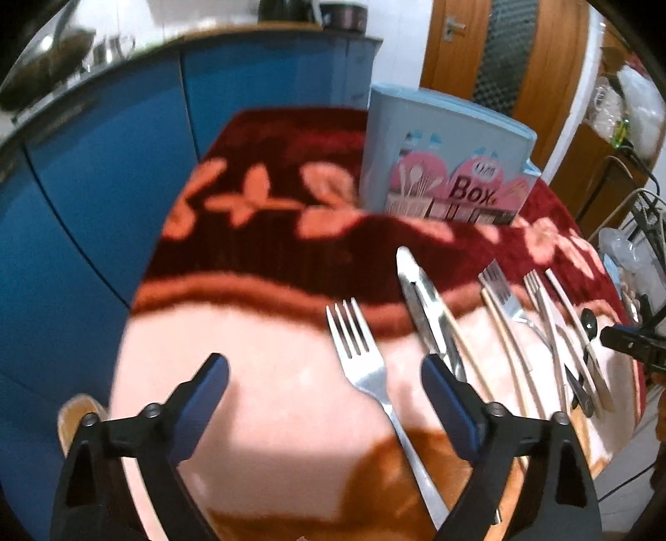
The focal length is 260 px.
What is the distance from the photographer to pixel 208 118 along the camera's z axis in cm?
50.8

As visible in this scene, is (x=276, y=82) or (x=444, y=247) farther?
(x=276, y=82)

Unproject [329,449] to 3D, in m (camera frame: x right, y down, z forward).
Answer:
(0.001, 0.085, 0.114)

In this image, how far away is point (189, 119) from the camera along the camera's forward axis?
46.2 centimetres

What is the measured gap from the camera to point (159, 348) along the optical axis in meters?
0.139

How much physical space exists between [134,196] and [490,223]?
0.660 metres

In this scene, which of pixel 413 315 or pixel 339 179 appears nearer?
pixel 413 315

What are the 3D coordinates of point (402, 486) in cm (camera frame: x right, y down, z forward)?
(4.0, 10.7, 10.1)

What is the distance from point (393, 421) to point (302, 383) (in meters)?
0.054

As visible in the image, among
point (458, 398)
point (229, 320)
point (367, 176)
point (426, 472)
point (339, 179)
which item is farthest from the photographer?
point (339, 179)

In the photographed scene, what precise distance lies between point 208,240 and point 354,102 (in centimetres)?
137.7

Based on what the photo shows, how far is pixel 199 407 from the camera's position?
0.254 feet

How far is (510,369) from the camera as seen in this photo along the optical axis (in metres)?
0.138

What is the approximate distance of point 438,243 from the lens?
0.650ft

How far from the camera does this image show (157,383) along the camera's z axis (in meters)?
0.125

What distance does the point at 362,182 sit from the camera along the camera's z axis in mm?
231

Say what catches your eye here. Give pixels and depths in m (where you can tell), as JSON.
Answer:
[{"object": "wooden door", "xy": [538, 53]}, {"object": "pale blue utensil box", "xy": [441, 158], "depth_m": 0.175}, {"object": "steel fork", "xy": [361, 358], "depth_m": 0.144}, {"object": "steel knife", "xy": [420, 300], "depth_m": 0.162}]

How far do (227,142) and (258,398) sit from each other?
0.328 metres
